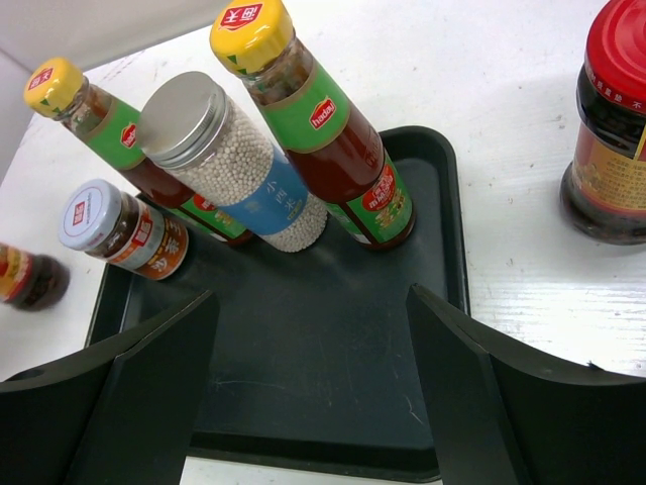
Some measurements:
**How far do you reckon point (256, 249) is from point (131, 361)?
A. 133 millimetres
B. 270 millimetres
C. 552 millimetres**
B. 270 millimetres

**Roughly how far is point (629, 142) from point (540, 69) in the actual scene?
A. 182 millimetres
B. 333 millimetres**
A. 182 millimetres

**Distance to point (629, 142) exceeds distance to point (450, 360) by how much?
A. 103 millimetres
B. 56 millimetres**
B. 56 millimetres

**Give the depth of point (256, 249) relative to the camera.
A. 228 millimetres
B. 354 millimetres**
B. 354 millimetres

**How much farther into the scene does point (137, 79) lie than point (540, 69)?
A. 458 millimetres
B. 259 millimetres**
B. 259 millimetres

**what is distance between point (450, 360) and point (137, 79)
A. 611 millimetres
B. 174 millimetres
C. 326 millimetres
D. 93 millimetres**
A. 611 millimetres

**How far from the camera would you say point (501, 408) is?
A. 121 millimetres
B. 70 millimetres
C. 210 millimetres
D. 41 millimetres**
B. 70 millimetres

